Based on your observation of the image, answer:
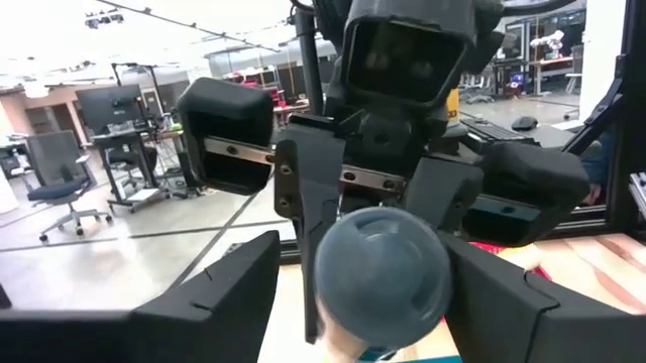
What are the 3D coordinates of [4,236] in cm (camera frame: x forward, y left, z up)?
(380.0, 376.7, -60.9)

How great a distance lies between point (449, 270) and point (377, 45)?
8.6cm

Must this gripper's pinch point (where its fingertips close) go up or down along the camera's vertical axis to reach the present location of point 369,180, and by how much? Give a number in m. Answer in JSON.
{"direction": "up", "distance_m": 0.021}

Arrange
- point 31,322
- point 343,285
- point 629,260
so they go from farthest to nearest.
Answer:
1. point 629,260
2. point 343,285
3. point 31,322

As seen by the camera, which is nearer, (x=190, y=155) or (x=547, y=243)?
(x=190, y=155)

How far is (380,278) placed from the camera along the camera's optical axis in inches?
3.03

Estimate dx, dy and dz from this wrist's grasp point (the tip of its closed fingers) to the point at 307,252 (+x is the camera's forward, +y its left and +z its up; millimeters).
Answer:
(15, 17, -7)

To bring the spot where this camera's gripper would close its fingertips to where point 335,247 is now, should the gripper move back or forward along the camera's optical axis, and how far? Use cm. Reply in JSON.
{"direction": "back", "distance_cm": 2.9}

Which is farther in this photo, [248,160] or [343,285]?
[248,160]

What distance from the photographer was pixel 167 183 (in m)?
4.34

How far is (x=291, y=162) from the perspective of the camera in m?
0.14

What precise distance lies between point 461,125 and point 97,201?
4512 mm

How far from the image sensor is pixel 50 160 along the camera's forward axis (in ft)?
11.21

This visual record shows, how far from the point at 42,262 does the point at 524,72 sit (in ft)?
19.81

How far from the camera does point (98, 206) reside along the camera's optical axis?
394.3cm

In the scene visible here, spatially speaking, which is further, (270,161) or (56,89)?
(56,89)

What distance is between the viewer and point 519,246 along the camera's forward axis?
175 millimetres

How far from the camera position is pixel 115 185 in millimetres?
3977

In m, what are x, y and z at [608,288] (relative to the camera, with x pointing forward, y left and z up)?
(0.442, -0.385, -0.143)

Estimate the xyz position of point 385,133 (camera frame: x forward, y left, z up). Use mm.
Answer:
(150, -27, 23)

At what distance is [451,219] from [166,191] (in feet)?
14.86

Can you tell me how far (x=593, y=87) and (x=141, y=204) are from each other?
5370 millimetres

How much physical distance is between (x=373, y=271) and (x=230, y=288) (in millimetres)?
33

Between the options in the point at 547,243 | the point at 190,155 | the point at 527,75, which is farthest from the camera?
the point at 527,75

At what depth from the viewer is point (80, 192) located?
343.8cm

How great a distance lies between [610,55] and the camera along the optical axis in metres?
3.23

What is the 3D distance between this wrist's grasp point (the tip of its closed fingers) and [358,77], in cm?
7.1
